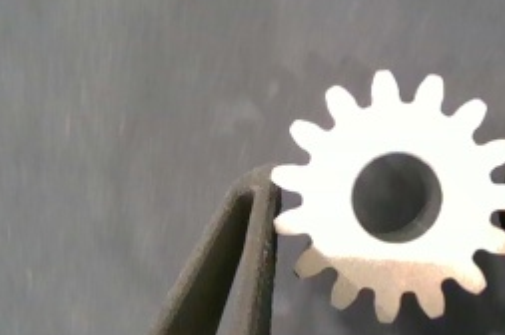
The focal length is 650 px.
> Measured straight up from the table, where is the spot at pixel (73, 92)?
It's 0.0 cm up.
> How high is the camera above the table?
It's 15.8 cm up.
